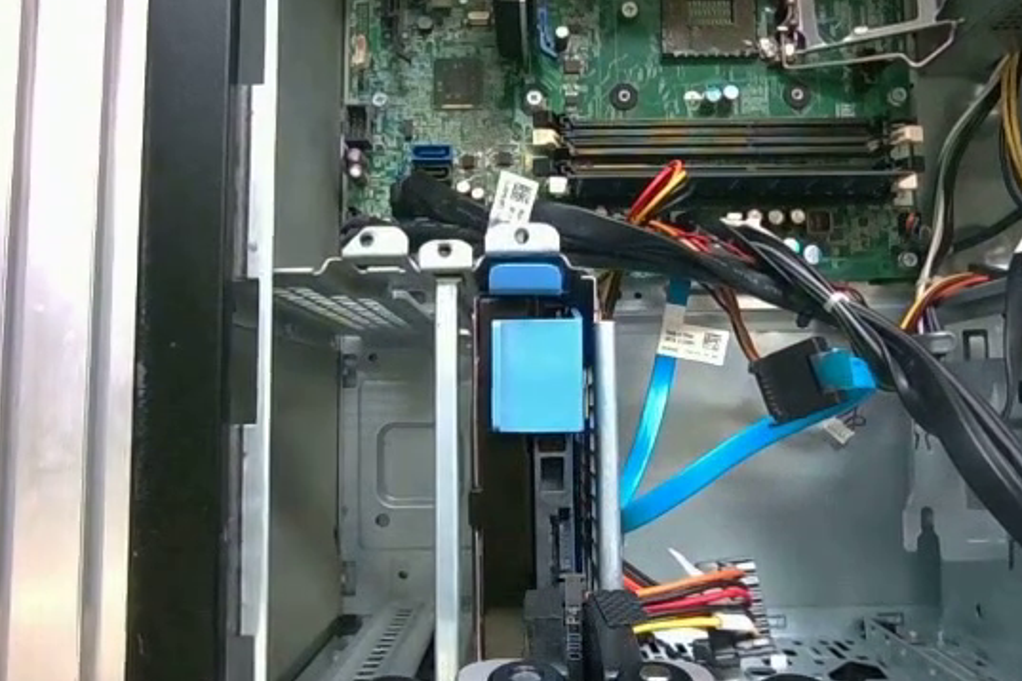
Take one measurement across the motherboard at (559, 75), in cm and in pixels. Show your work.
True span ≈ 24.3 cm
Edge pixels: (349, 75), (910, 75)
Apparent span = 910 - 349 = 561 px
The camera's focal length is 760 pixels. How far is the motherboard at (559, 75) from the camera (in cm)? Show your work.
Depth = focal length * true span / apparent span = 760 * 24.3 / 561 = 32.9 cm
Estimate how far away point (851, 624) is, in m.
0.32
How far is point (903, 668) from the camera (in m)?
0.27
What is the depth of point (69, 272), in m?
0.34
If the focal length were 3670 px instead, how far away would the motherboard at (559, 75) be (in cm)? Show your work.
Depth = focal length * true span / apparent span = 3670 * 24.3 / 561 = 159.0 cm
